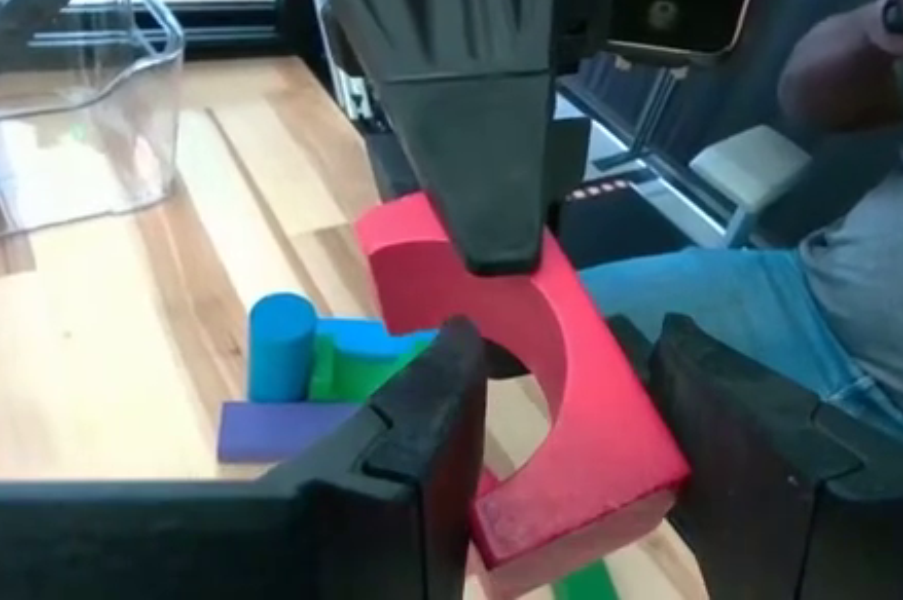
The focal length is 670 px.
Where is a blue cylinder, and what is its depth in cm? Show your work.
Location: (284, 319)
Edges: (281, 402), (284, 295)
Size in pixels = sqrt((284 - 281)**2 + (402 - 295)**2) = 107 px
True size ~ 5.2 cm
Depth = focal length * true size / size in pixels = 670 * 5.2 / 107 = 32.6 cm
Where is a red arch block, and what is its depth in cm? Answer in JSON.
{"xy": [583, 500], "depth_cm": 8.2}
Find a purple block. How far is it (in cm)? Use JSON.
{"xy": [272, 432], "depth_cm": 30.4}
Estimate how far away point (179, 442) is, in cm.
30.5
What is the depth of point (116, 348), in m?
0.333
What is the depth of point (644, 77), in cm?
224.3
